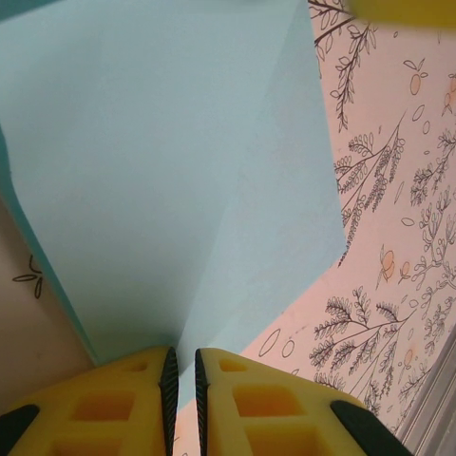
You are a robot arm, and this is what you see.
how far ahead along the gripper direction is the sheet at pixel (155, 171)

~0.9 centimetres

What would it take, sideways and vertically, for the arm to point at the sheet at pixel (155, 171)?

left 0.7 centimetres / up 4.8 centimetres

